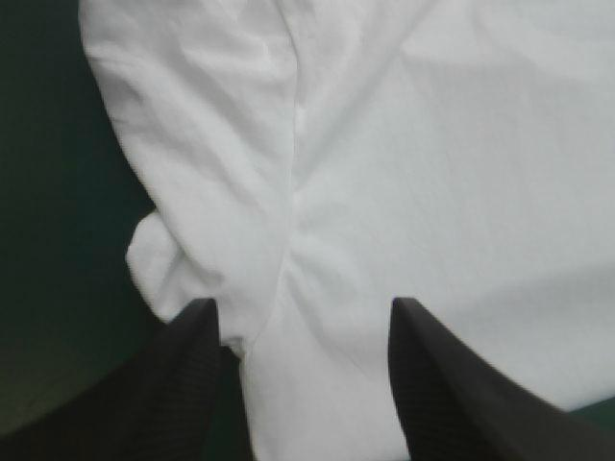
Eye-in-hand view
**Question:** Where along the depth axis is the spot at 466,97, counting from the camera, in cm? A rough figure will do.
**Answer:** 25

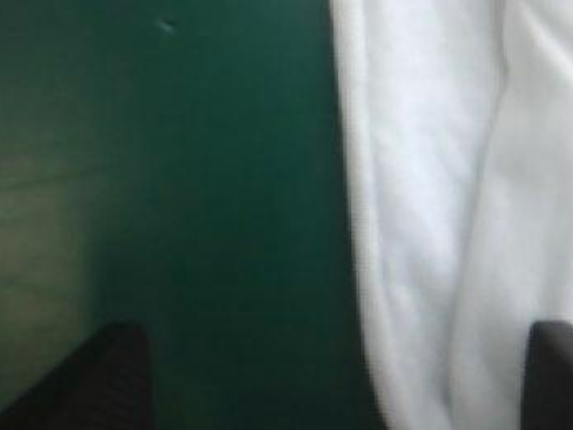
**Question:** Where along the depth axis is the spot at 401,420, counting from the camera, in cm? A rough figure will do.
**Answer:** 14

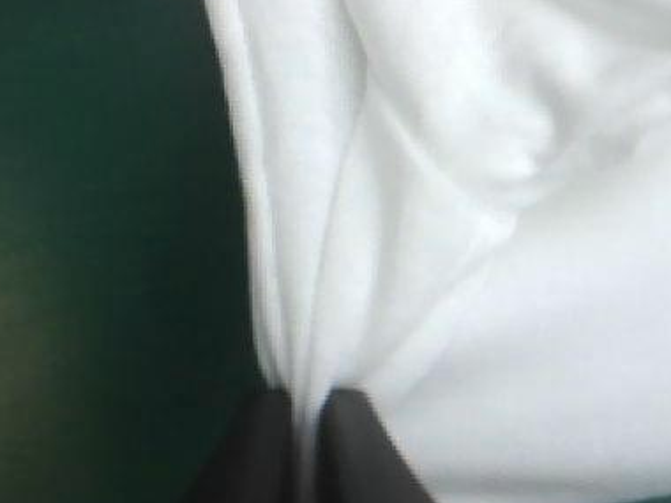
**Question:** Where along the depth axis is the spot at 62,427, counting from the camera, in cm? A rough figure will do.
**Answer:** 17

